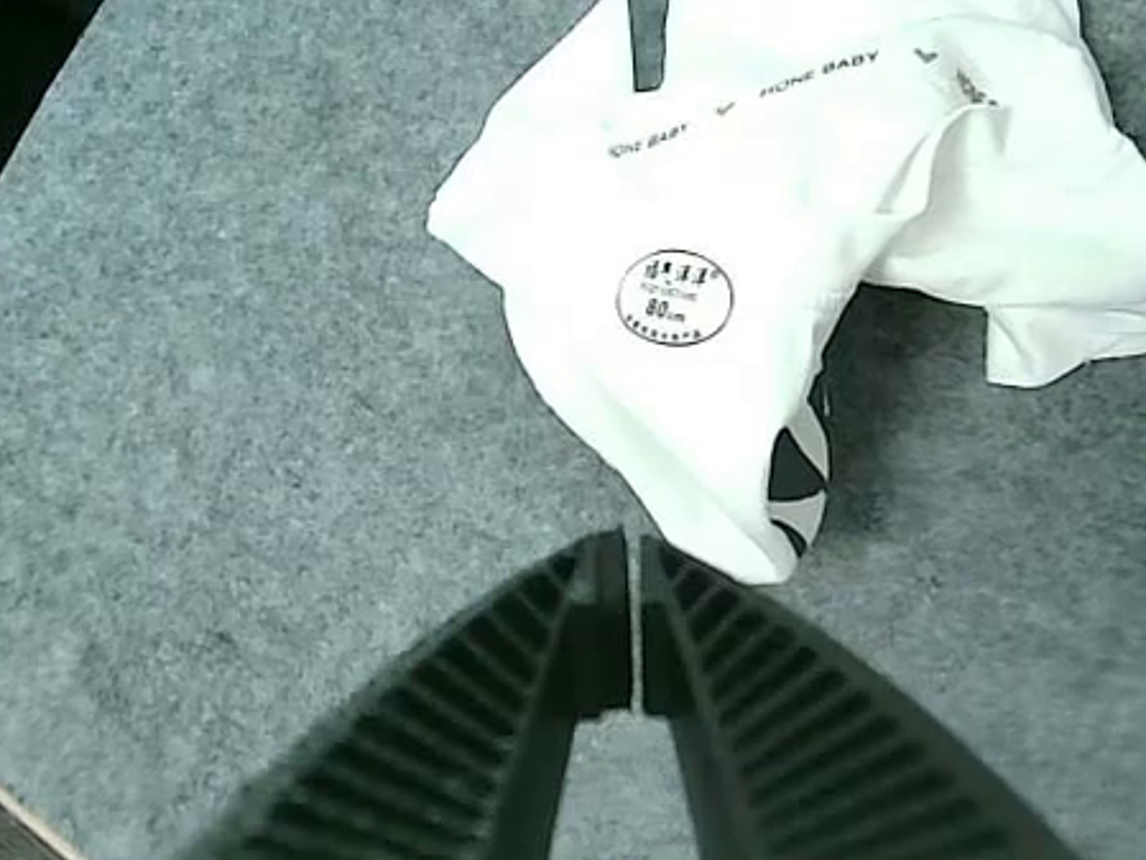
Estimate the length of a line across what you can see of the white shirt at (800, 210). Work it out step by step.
True size ≈ 17.0 cm
Endpoints: (532, 380), (1082, 33)
Apparent size = sqrt((1082 - 532)^2 + (380 - 33)^2) = 650 px
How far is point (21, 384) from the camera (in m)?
0.38
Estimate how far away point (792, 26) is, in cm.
30.7
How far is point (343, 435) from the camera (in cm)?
34.9
